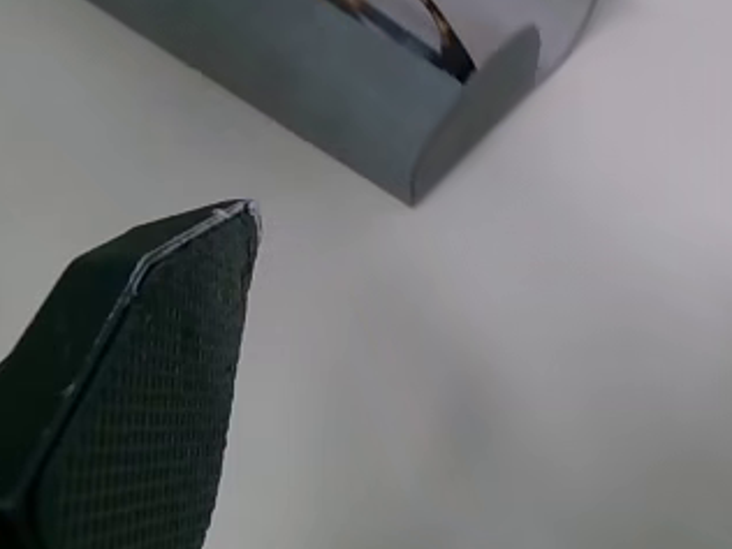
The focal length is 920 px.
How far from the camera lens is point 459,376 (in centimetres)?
19.7

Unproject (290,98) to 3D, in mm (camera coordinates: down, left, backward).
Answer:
(-44, 18, -227)

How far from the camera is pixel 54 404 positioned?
66mm

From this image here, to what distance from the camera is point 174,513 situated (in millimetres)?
82

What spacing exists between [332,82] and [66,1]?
0.094m

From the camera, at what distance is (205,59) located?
0.779 ft

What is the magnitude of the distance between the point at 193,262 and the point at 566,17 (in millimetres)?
209

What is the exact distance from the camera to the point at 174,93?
24.7 cm

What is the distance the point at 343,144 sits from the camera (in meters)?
0.226

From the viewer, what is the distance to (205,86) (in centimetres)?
25.0

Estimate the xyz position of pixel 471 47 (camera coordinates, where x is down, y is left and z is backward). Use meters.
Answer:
(-0.064, -0.030, -0.255)

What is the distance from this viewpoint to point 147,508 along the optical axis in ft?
0.250

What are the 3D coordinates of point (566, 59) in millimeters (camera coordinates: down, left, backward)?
(-63, -59, -261)

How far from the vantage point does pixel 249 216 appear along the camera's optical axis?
10.2 cm
